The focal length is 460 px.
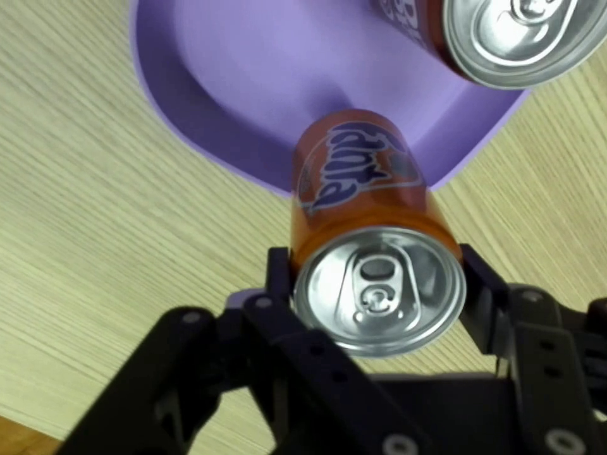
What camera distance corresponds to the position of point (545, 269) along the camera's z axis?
346 millimetres

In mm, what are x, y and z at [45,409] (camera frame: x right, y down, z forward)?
(-220, 156, 387)

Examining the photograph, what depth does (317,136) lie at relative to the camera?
200 millimetres

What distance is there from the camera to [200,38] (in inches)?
8.98

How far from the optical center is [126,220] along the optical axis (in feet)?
0.94

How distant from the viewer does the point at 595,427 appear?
7.4 cm

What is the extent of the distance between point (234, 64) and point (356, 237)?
141 mm

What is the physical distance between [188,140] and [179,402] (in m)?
0.15

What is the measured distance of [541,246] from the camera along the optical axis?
33.2 centimetres

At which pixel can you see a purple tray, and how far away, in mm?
(269,50), 234 mm

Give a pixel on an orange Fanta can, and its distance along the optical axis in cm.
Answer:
(360, 170), 16.2 cm

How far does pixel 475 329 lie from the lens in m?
0.15

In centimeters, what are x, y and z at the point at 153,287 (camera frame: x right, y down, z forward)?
(-10.5, 4.2, 32.1)

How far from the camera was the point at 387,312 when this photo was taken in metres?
0.15

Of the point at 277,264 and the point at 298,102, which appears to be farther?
the point at 298,102

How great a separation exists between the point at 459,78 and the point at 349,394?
21.8 cm

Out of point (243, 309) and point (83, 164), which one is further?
point (83, 164)

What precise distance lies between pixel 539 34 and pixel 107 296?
0.30 m

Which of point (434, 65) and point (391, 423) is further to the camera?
point (434, 65)
